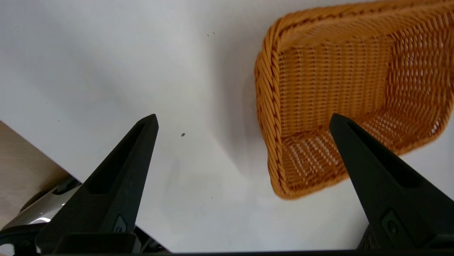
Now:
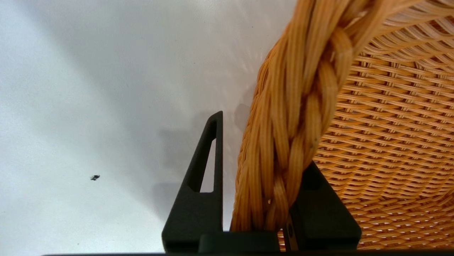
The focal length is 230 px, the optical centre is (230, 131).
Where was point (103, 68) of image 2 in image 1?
[193, 78]
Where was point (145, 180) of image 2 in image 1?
[206, 135]
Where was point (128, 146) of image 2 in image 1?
[199, 116]
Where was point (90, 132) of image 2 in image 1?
[184, 108]
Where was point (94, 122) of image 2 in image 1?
[186, 103]
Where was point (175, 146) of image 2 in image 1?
[220, 115]
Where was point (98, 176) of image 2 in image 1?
[184, 133]
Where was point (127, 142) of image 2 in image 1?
[199, 113]
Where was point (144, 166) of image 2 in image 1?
[206, 127]
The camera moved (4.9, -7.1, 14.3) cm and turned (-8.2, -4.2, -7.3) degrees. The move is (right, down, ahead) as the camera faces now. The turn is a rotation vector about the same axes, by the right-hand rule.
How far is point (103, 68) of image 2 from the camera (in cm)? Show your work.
In image 1: (193, 78)
Lens distortion: small
With the camera's turn undone = (193, 78) rotated by (8.2, 4.2, 7.3) degrees = (218, 39)
Parallax in x = 218 − 103 = 115 px
Pixels from centre = 218 − 230 = -12 px
Depth = (focal length × move right − pixels from centre × move ahead) ÷ parallax = (230 × 4.9 − (-12) × 14.3) ÷ 115 = (1127 − (-171.6)) ÷ 115 = 1298.6 ÷ 115 = 11.3 cm
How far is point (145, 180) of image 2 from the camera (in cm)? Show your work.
In image 1: (206, 135)
Lens distortion: small
With the camera's turn undone = (206, 135) rotated by (8.2, 4.2, 7.3) degrees = (225, 100)
Parallax in x = 225 − 145 = 80 px
Pixels from centre = 225 − 230 = -5 px
Depth = (focal length × move right − pixels from centre × move ahead) ÷ parallax = (230 × 4.9 − (-5) × 14.3) ÷ 80 = (1127 − (-71.5)) ÷ 80 = 1198.5 ÷ 80 = 15.0 cm
